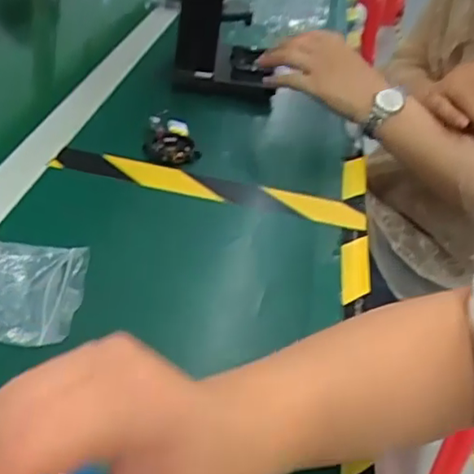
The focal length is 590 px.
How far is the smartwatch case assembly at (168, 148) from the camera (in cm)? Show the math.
Endpoints: (145, 142), (200, 157)
Real size ≈ 5.8 cm
Size in the image = √((200 - 145)² + (157 - 142)²) = 57 px
Depth = focal length · real size / size in the image = 590 · 5.8 / 57 = 60.0 cm
